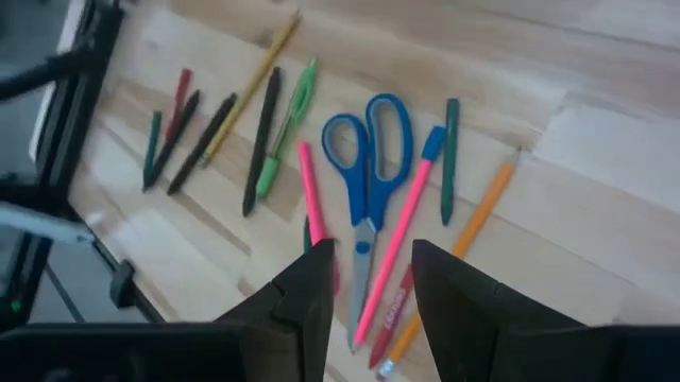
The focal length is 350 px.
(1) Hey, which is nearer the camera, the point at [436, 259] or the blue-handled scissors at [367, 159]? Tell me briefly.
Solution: The point at [436, 259], by the look of it.
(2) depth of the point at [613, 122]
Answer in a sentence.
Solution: The depth is 19.6 centimetres.
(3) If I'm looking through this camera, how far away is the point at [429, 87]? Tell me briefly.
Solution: Approximately 25.2 centimetres.
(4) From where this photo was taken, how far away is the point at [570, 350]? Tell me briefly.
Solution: About 4.3 centimetres from the camera.
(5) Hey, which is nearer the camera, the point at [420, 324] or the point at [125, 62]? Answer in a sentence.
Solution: The point at [420, 324] is nearer the lens.
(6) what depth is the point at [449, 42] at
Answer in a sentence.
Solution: It's 24.7 centimetres away.
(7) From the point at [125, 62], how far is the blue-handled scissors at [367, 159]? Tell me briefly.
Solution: approx 40.5 centimetres
